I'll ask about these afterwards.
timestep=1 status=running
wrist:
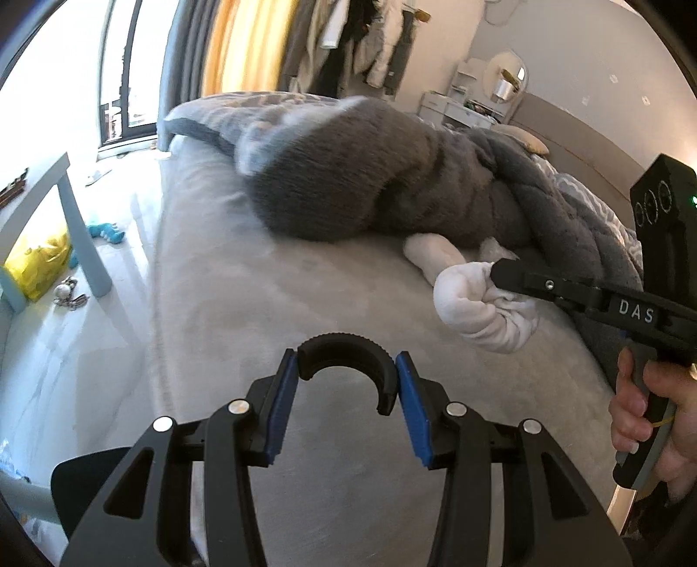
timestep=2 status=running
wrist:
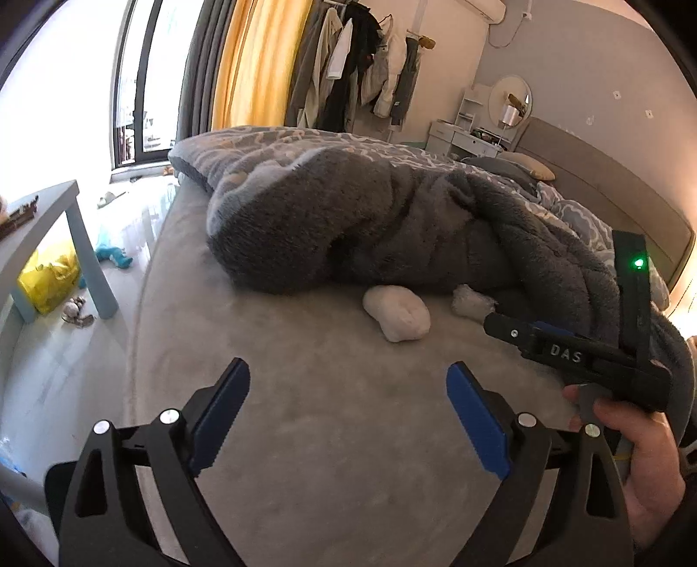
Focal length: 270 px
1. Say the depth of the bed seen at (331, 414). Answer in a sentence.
The bed seen at (331, 414) appears at a camera distance of 18.4 centimeters.
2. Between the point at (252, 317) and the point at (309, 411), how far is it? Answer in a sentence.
distance from the point at (309, 411) to the point at (252, 317) is roughly 10.4 centimeters
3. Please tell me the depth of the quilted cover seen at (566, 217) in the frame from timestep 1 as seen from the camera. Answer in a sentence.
The quilted cover seen at (566, 217) in the frame from timestep 1 appears at a camera distance of 27.9 centimeters.
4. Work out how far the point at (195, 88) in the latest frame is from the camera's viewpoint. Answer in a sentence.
The point at (195, 88) in the latest frame has a depth from the camera of 108.7 centimeters.
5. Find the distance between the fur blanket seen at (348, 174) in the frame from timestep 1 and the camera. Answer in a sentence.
The scene depth at the fur blanket seen at (348, 174) in the frame from timestep 1 is 19.6 centimeters.
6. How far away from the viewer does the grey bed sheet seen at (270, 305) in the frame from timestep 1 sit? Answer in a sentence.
Along the camera's viewing axis, the grey bed sheet seen at (270, 305) in the frame from timestep 1 is 18.4 centimeters out.
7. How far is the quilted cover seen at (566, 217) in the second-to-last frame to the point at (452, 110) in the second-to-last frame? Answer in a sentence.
The quilted cover seen at (566, 217) in the second-to-last frame and the point at (452, 110) in the second-to-last frame sit about 203.5 centimeters from each other.
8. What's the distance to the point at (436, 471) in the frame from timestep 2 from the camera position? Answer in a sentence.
The scene depth at the point at (436, 471) in the frame from timestep 2 is 16.0 centimeters.
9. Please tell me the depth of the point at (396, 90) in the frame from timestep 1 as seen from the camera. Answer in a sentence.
The point at (396, 90) in the frame from timestep 1 lies at roughly 149.9 centimeters from the camera.
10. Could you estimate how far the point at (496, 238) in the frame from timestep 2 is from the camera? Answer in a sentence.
The point at (496, 238) in the frame from timestep 2 has a depth from the camera of 33.6 centimeters.
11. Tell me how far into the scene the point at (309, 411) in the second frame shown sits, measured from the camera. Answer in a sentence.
The distance from the camera to the point at (309, 411) in the second frame shown comes out to 18.0 centimeters.
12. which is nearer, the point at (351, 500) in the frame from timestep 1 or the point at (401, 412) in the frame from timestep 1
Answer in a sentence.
Looking at the point at (351, 500) in the frame from timestep 1 and the point at (401, 412) in the frame from timestep 1, the camera sits closer to the point at (351, 500) in the frame from timestep 1.
